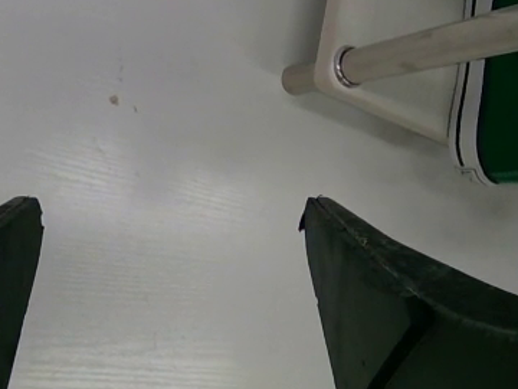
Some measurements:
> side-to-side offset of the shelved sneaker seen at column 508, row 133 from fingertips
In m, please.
Right 0.246 meters.
